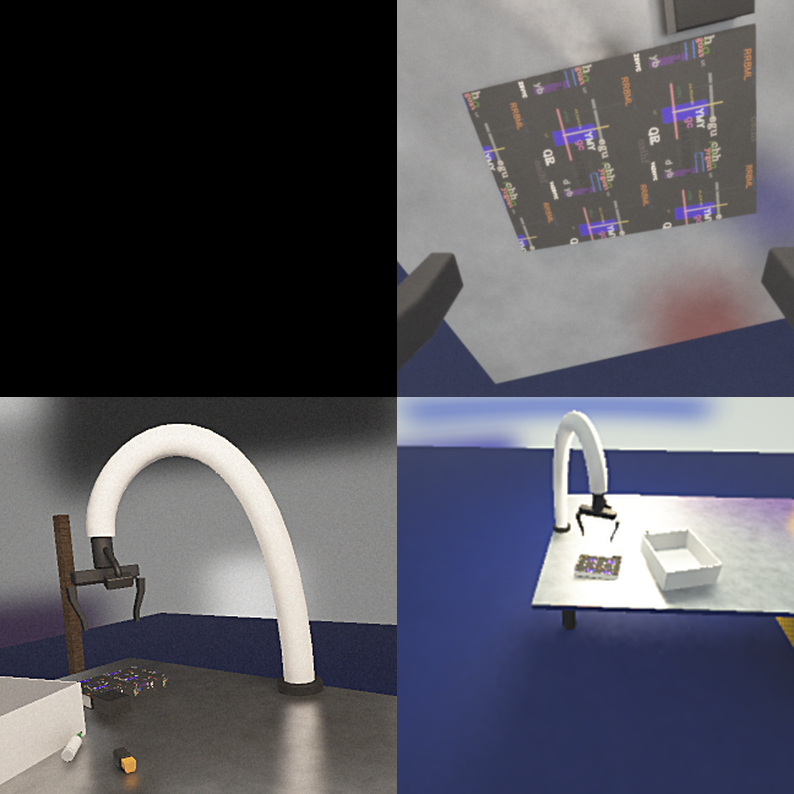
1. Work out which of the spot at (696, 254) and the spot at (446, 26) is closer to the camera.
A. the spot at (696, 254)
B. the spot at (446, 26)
B
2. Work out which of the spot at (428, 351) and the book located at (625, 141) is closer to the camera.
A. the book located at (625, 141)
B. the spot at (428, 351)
A
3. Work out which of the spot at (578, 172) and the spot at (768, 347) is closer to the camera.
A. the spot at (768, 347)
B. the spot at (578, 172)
B
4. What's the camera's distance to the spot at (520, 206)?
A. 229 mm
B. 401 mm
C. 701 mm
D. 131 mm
A
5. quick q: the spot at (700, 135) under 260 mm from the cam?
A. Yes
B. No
A
